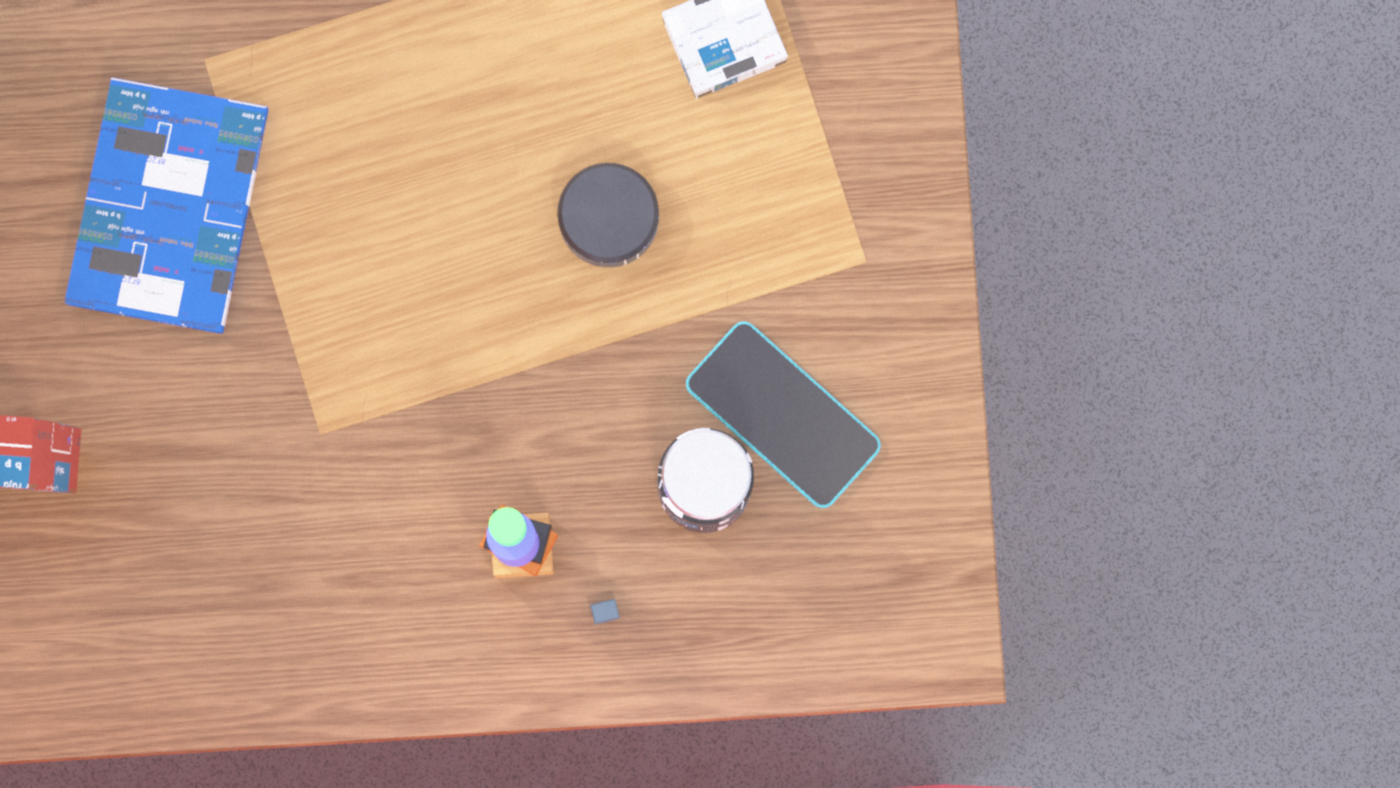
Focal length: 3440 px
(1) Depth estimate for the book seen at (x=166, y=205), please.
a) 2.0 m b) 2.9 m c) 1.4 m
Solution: b
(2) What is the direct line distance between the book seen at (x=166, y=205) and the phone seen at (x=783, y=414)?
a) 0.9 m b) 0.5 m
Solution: b
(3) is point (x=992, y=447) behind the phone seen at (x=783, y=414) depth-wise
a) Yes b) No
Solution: a
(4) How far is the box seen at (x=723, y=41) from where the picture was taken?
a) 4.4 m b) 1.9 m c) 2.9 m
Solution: c
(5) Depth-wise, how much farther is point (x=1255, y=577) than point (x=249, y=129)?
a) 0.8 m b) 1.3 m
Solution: a
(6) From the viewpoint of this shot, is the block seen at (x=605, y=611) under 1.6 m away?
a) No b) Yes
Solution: a
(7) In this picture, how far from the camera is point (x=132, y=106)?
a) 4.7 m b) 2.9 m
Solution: b
